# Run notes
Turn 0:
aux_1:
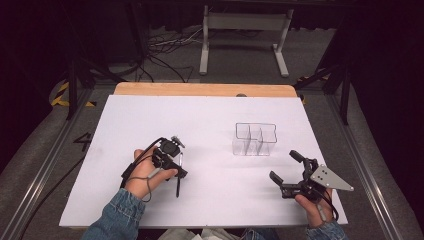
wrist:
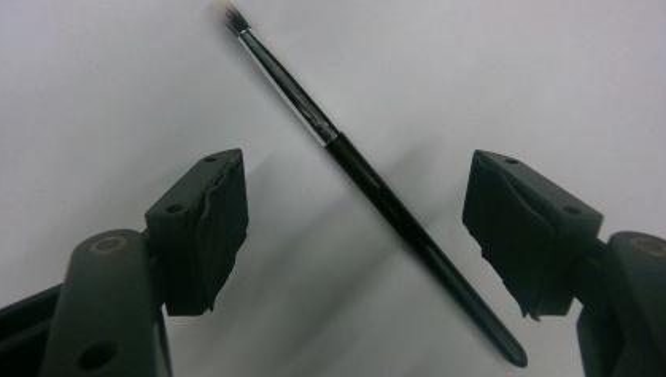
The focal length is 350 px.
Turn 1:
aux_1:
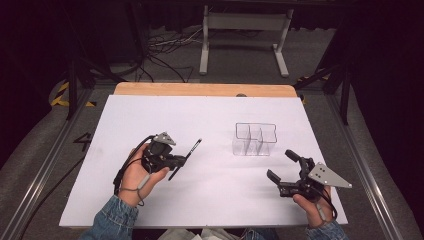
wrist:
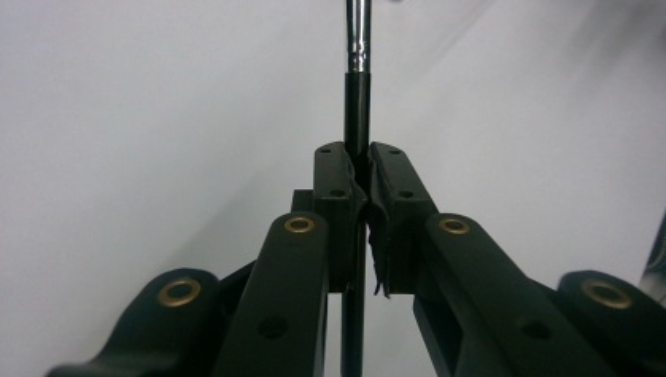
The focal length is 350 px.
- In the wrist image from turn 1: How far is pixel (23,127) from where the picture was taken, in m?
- 0.164 meters
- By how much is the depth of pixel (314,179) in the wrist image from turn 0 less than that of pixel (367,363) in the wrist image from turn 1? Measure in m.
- 0.045 meters
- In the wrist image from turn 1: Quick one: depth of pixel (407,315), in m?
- 0.171 meters
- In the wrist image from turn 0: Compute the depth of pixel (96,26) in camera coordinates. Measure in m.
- 0.104 meters
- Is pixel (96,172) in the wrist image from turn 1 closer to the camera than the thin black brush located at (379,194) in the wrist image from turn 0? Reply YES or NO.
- NO
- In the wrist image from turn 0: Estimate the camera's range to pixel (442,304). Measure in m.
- 0.122 meters
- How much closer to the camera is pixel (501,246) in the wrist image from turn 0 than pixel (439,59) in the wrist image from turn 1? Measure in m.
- 0.144 meters
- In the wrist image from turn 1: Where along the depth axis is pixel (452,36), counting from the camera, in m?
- 0.241 meters
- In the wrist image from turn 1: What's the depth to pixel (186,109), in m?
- 0.184 meters
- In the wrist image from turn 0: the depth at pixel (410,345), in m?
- 0.122 meters
